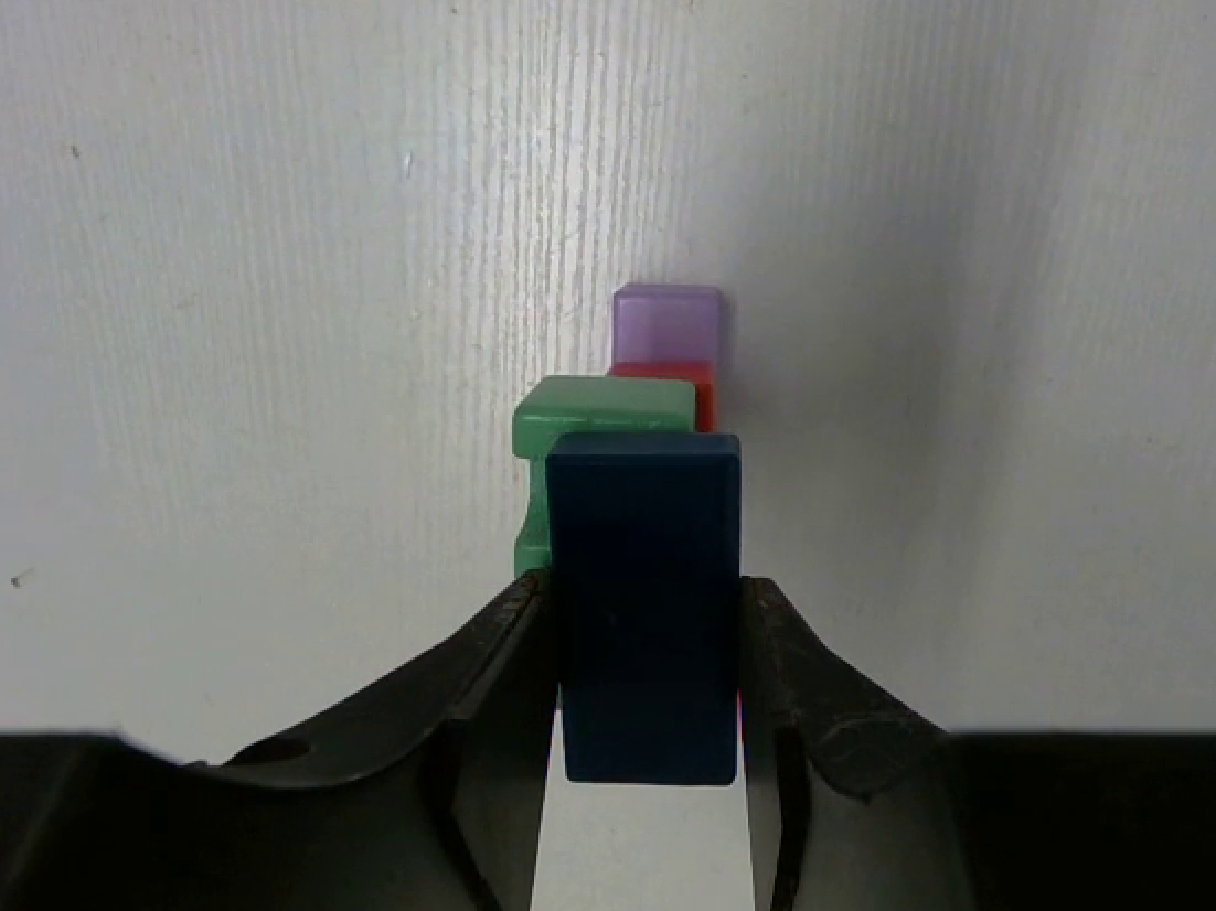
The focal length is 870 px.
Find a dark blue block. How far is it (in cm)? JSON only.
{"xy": [645, 506], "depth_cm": 13.5}
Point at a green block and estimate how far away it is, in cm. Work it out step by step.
Pixel: (568, 402)
Edges: (515, 418), (694, 418)
Apparent size = 694 - 515 = 179 px
Actual size ≈ 3.0 cm
Depth = focal length × actual size / apparent size = 870 × 3.0 / 179 = 14.6 cm
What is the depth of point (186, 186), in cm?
26.4
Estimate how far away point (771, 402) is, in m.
0.280
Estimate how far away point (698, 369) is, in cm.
24.1
